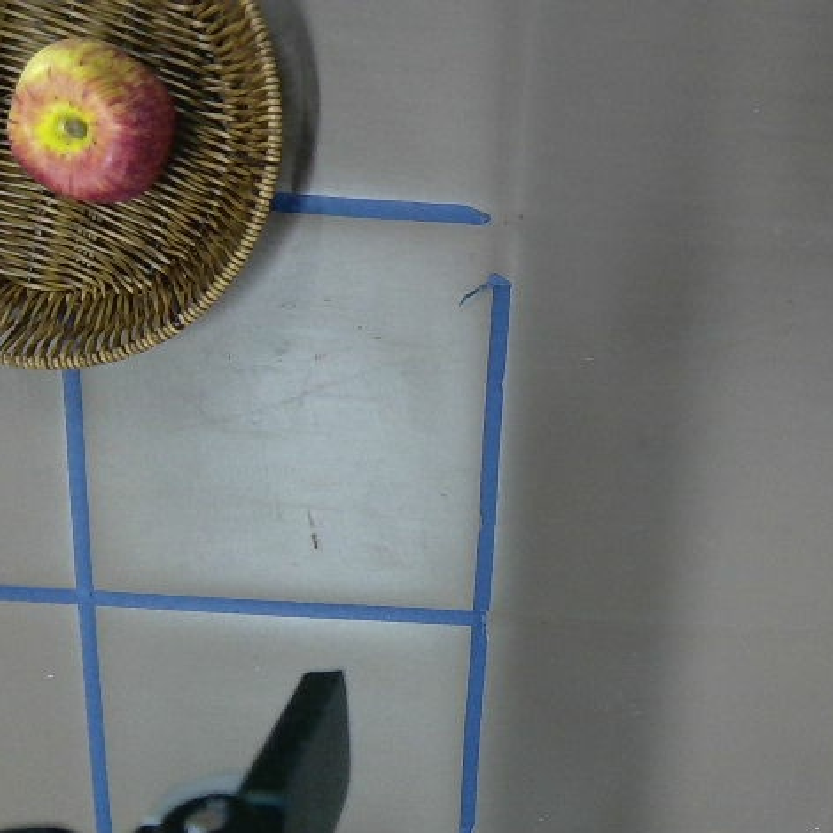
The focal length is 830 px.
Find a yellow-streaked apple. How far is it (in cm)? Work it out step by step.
Location: (93, 116)
Endpoints: (73, 198), (111, 45)
Span in the image = √((111 - 73)² + (198 - 45)²) = 158 px
Physical span ≈ 7.1 cm
Depth = focal length · physical span / span in the image = 830 · 7.1 / 158 = 37.3 cm
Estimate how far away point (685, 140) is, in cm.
43.5
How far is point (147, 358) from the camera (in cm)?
45.9
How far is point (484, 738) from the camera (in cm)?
52.4
